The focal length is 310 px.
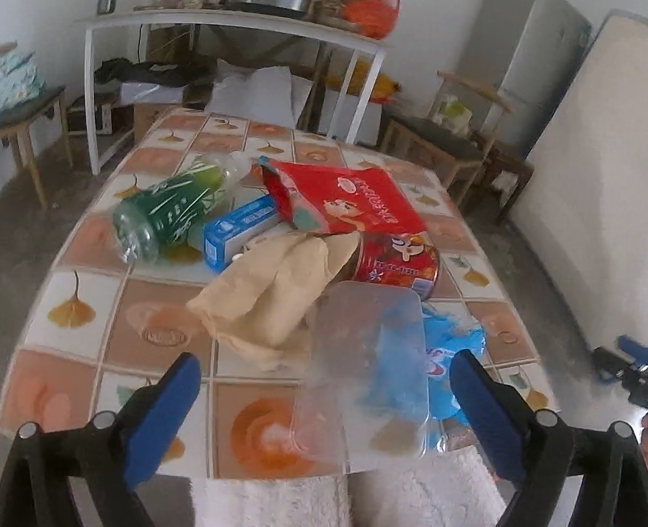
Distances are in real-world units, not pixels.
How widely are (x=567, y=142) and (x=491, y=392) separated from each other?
214.3 centimetres

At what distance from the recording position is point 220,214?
0.385 metres

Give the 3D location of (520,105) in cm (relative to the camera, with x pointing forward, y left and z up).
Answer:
(163.1, -132.4, 107.6)

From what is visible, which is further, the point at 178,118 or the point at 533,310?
the point at 533,310

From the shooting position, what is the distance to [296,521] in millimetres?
176

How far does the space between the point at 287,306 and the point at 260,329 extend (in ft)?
0.093

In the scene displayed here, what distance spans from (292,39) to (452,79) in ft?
3.193

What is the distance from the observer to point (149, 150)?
46.2 centimetres

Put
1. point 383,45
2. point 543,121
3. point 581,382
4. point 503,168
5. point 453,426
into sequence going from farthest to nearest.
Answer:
point 543,121 → point 503,168 → point 581,382 → point 383,45 → point 453,426

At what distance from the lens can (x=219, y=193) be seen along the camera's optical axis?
1.148 ft

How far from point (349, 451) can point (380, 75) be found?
2.338 m

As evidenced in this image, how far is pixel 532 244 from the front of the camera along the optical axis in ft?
5.435

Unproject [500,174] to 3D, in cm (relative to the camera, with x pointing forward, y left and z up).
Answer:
(147.6, -96.1, 49.1)

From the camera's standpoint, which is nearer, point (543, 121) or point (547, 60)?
point (547, 60)

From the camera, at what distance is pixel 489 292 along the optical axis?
412 mm

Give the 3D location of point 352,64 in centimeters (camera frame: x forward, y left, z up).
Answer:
(136.7, -14.3, 101.0)

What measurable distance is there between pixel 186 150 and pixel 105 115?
4.761 feet

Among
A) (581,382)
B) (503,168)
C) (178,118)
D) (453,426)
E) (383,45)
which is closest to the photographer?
(453,426)

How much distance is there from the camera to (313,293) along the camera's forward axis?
9.99 inches

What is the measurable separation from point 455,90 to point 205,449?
2.583 meters

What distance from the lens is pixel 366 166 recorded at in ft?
1.994

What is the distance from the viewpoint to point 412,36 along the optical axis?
1838 mm
